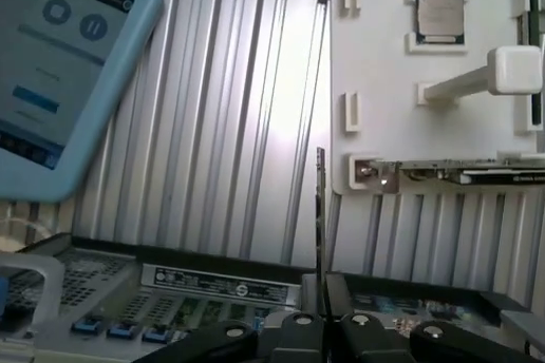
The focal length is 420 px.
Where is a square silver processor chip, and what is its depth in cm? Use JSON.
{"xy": [439, 6], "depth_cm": 38.3}
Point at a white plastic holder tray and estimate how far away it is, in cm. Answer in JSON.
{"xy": [386, 117], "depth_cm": 39.2}
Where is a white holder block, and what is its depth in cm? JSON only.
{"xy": [512, 70], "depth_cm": 25.1}
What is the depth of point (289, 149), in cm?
39.7
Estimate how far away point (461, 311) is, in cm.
36.3
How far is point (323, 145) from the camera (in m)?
0.398
